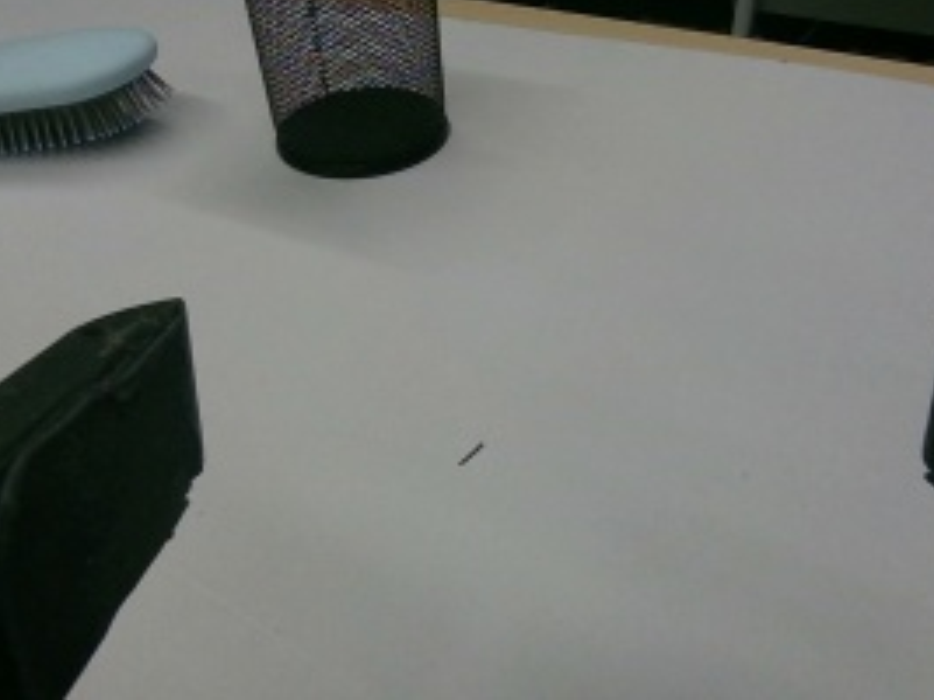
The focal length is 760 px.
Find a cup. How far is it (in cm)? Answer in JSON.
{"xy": [344, 33], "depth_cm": 30.1}
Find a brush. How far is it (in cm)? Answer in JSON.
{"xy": [15, 78], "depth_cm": 34.2}
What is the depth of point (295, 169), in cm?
34.6
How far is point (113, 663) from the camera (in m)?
0.170
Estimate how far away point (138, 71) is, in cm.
35.6
